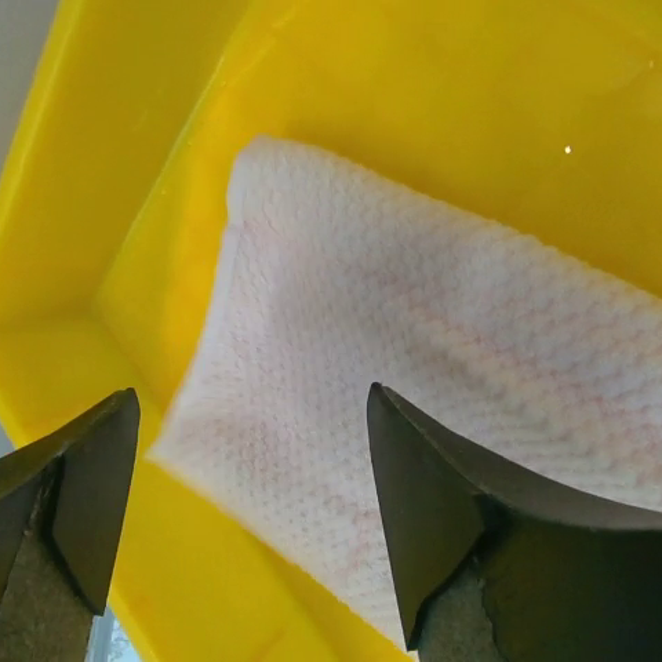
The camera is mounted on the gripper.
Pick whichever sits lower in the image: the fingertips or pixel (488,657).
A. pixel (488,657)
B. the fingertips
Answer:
A
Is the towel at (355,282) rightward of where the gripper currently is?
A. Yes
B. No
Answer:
A
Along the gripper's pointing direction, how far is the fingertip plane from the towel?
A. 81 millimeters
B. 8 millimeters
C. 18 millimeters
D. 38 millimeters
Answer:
D
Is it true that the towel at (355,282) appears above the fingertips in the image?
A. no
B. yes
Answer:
B
